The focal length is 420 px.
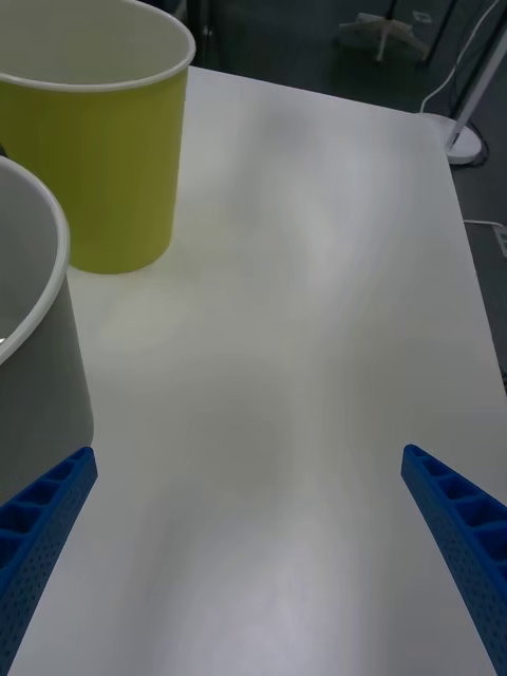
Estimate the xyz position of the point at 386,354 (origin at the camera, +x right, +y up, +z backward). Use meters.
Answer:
(0.161, -0.017, -0.497)

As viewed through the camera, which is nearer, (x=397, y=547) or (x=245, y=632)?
(x=245, y=632)

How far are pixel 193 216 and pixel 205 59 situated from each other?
261.6 centimetres

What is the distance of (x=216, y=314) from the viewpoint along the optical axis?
497 mm

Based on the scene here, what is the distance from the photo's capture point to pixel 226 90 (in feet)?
2.708

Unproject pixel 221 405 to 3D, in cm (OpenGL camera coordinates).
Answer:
(-3.1, -6.7, -43.0)

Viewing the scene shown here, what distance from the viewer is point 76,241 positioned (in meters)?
0.461

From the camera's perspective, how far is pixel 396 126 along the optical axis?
0.831 meters

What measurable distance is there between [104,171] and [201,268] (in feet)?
0.595

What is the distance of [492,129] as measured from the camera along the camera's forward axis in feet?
8.258

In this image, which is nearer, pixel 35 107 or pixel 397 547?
pixel 35 107

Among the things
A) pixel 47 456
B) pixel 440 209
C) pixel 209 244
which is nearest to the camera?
pixel 47 456

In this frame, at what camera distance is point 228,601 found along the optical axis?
33.2 centimetres

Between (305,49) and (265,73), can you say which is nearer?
(265,73)

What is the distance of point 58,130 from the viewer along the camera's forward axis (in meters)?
0.339

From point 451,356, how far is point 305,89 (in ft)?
8.449

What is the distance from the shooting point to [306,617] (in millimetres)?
332

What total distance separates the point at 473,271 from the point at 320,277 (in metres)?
0.239

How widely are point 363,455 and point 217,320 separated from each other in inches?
8.69

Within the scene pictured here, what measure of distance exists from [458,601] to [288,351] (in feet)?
0.924

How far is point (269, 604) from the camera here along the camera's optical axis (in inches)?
13.16

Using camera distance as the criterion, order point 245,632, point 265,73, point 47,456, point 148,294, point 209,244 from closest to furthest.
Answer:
point 47,456 → point 245,632 → point 148,294 → point 209,244 → point 265,73

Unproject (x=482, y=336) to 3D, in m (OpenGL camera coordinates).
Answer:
(0.298, 0.005, -0.534)
